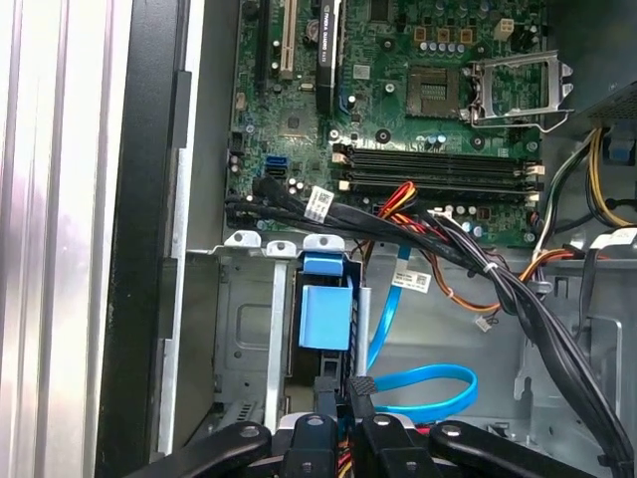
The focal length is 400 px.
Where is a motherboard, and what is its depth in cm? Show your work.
Pixel: (356, 92)
Endpoints: (232, 112), (533, 123)
Size in pixels = √((533 - 232)² + (123 - 112)²) = 301 px
True size ≈ 23.3 cm
Depth = focal length · true size / size in pixels = 400 · 23.3 / 301 = 31.0 cm
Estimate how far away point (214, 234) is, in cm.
28.1
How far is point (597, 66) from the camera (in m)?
0.260
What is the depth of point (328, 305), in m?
0.167
